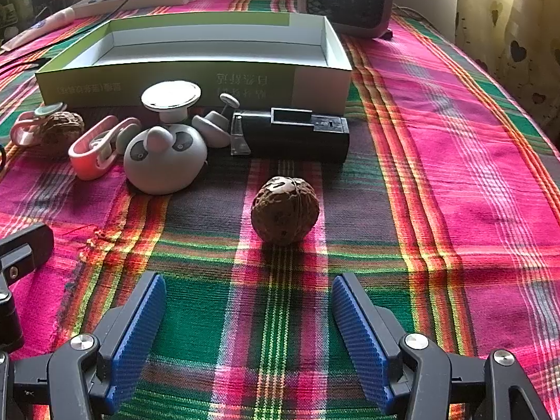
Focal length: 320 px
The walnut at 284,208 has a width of 0.027m.
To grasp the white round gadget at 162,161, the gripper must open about 0.044m.
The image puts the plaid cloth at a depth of 0.147m.
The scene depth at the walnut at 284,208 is 0.123m.
